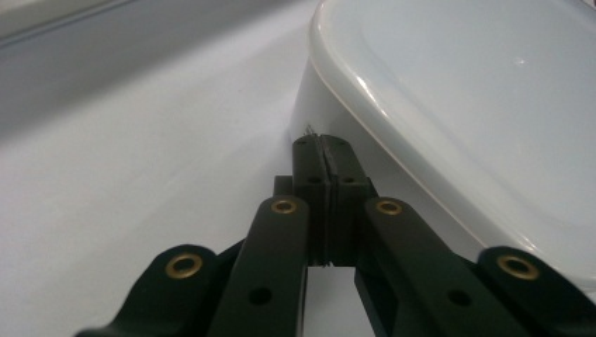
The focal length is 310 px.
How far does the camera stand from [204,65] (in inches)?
6.06

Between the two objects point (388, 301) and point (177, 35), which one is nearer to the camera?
point (388, 301)

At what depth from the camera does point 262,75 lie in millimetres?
159

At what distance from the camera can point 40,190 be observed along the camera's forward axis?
0.11 meters

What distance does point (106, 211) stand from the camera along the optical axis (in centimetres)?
11.3

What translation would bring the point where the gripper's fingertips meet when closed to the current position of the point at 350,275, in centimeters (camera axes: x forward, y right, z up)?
(1.1, 1.1, -4.1)

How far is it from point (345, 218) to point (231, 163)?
0.220 feet

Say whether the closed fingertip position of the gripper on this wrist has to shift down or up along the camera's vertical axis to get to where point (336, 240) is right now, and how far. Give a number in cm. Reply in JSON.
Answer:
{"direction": "down", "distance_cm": 1.8}

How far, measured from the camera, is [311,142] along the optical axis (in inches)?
4.34

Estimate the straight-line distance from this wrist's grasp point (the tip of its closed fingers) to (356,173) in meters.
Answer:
0.03

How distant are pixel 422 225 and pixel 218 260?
0.150 ft

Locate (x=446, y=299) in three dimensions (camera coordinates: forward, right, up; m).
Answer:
(0.050, 0.024, -0.021)

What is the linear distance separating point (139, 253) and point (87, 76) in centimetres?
8.6

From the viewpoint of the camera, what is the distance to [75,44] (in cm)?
14.2

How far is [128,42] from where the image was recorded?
149mm

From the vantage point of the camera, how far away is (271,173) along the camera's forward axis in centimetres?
13.5

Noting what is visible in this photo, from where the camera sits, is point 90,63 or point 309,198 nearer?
point 309,198

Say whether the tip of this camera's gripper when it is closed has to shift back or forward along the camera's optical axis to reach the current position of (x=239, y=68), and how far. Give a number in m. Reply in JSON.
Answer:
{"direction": "forward", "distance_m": 0.046}

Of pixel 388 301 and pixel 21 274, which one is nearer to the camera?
pixel 388 301

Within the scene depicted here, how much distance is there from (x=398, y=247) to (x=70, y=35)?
171 millimetres

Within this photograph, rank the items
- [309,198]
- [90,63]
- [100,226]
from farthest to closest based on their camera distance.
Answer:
[90,63], [100,226], [309,198]

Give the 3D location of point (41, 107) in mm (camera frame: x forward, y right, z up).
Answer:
(125, -106, 25)

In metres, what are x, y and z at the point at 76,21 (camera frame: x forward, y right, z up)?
(0.146, -0.107, 0.071)

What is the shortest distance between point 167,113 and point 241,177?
0.04m

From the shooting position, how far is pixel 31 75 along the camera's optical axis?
0.13 m

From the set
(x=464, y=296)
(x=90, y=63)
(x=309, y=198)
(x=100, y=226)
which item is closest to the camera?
(x=464, y=296)

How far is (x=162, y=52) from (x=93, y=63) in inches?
1.21
